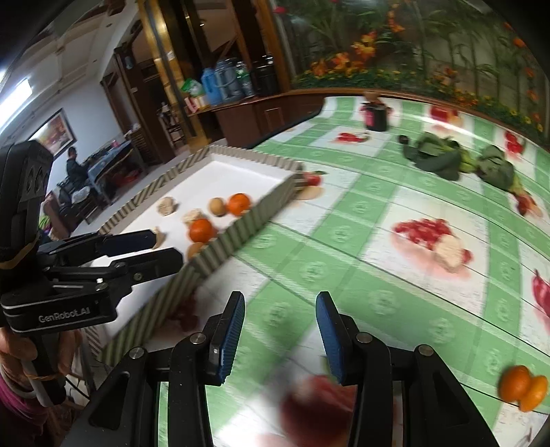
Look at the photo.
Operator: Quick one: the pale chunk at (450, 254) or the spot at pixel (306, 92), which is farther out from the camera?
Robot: spot at pixel (306, 92)
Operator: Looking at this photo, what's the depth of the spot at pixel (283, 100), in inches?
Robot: 47.8
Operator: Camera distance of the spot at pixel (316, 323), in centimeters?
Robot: 15.7
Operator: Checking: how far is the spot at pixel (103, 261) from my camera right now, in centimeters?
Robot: 26.8
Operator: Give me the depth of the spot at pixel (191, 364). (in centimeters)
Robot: 5.9
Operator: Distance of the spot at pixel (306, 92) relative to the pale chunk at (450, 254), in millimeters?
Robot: 1360
